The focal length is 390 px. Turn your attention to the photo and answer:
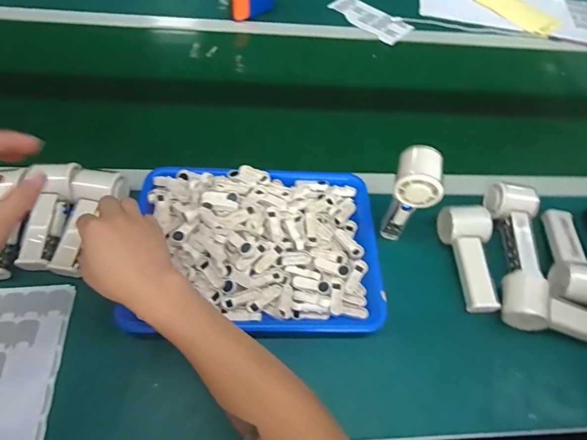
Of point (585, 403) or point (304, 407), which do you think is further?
point (585, 403)

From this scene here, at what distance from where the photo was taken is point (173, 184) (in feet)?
1.864

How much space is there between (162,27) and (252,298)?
0.732 metres

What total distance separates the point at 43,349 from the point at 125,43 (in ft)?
2.433

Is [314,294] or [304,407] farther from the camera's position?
[314,294]

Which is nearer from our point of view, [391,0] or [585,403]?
[585,403]

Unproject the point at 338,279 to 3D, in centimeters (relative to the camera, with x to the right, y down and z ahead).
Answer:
(6.1, 8.0, 52.9)

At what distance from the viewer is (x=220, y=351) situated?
14.33 inches

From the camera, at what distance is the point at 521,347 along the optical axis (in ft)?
1.681

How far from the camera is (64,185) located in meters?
0.537

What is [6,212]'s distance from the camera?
1.081 feet

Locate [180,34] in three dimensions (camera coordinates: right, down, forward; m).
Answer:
(-0.265, -0.435, 0.915)

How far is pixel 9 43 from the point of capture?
87.5 centimetres

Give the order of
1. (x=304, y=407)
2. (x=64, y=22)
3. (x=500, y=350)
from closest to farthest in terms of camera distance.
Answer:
1. (x=304, y=407)
2. (x=500, y=350)
3. (x=64, y=22)

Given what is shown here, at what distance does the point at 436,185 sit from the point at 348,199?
16.1 cm

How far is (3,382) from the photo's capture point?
1.450ft

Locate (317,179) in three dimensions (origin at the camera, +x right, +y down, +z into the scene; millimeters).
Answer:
(38, -63, 609)

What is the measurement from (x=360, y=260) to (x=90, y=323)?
0.356 meters

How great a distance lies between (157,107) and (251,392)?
2.266 feet

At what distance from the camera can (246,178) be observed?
578mm

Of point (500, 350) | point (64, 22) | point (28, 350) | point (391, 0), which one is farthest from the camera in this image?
point (391, 0)

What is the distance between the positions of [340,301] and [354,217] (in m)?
0.143

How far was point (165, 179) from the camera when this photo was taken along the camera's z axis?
0.578 metres
